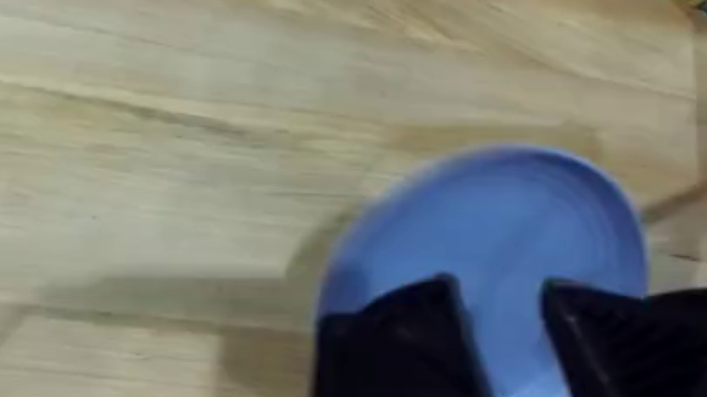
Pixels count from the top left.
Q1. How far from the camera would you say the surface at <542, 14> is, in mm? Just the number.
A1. 529

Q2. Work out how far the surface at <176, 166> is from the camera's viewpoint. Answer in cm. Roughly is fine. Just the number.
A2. 43

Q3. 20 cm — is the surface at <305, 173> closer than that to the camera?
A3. nope

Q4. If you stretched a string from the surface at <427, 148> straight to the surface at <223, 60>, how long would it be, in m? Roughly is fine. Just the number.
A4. 0.16

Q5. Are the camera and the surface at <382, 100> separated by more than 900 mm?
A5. nope

